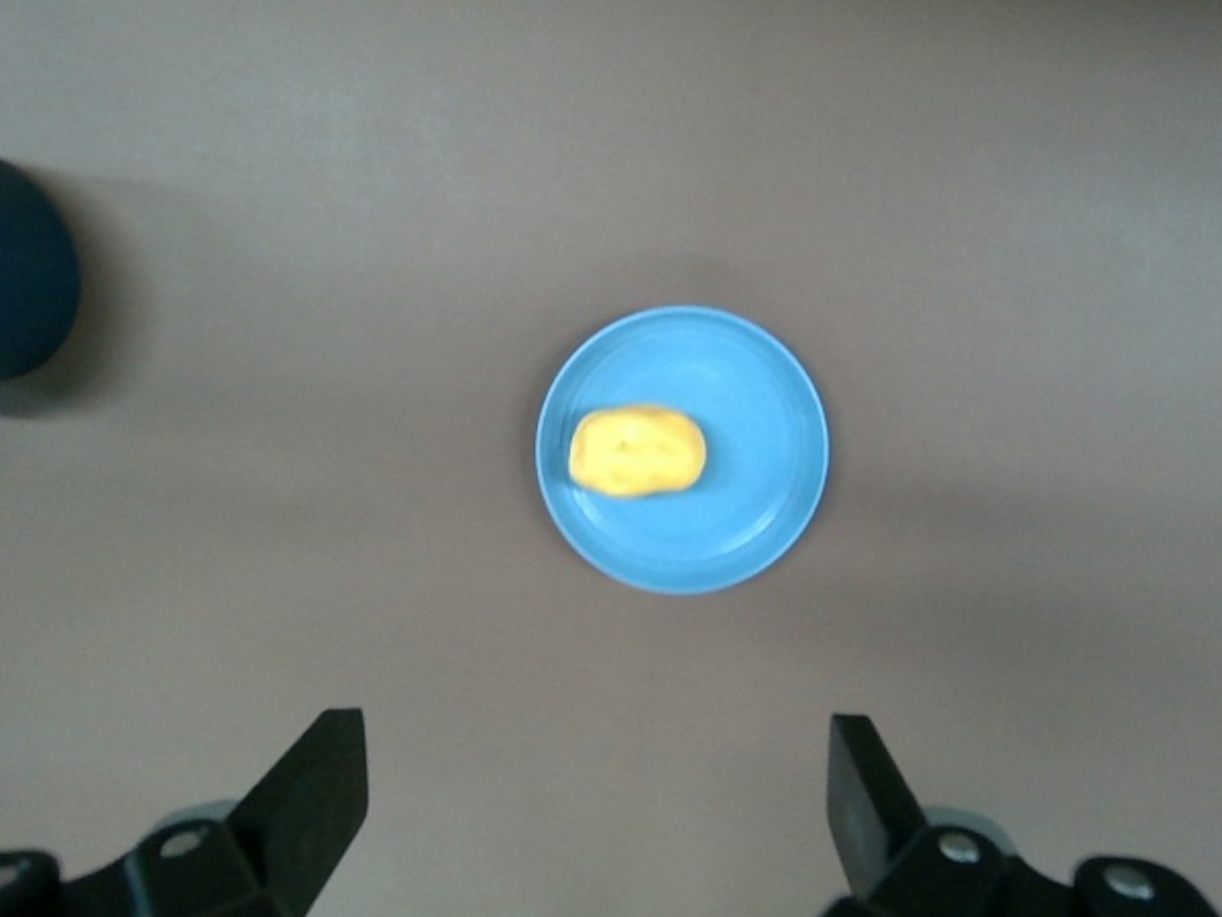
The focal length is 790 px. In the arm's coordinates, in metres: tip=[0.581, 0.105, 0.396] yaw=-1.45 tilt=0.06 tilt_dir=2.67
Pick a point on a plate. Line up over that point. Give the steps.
Plate: pixel (754, 504)
Where the gripper would land: (654, 447)
Gap right in the image: about 0.070 m
Gap up in the image: about -0.050 m
Image right, in the arm's axes = (cos(yaw), sin(yaw)) = (cos(-1.45), sin(-1.45)) = (0.121, -0.993)
Image up, in the arm's axes = (-sin(yaw), cos(yaw)) = (0.993, 0.121)
Move = gap right * image right + gap up * image up = 0.070 * (0.121, -0.993) + (-0.050) * (0.993, 0.121) = (-0.041, -0.076) m
Target = tip + move = (0.581, 0.105) + (-0.041, -0.076) = (0.540, 0.029) m
Distance to move = sqrt((-0.041)^2 + (-0.076)^2) = 0.086 m
Lined up already (within 0.02 m)? 0.086 >= 0.02, so no
